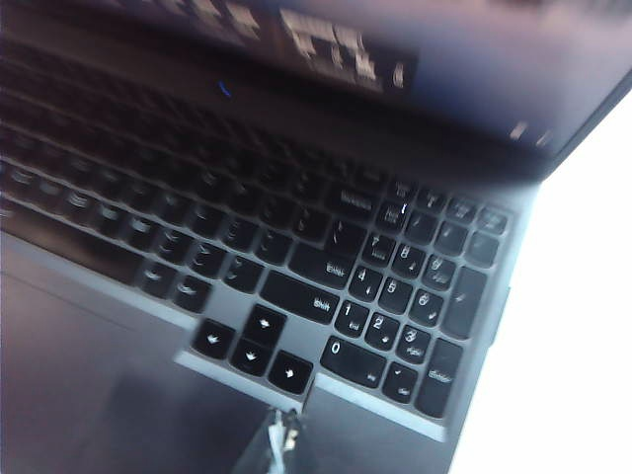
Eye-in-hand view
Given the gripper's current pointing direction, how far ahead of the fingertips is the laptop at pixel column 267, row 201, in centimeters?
14.9 centimeters.
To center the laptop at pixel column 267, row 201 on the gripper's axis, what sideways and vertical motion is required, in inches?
Left by 0.9 inches / down by 1.1 inches.
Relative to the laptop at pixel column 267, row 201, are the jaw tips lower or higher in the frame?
Lower.
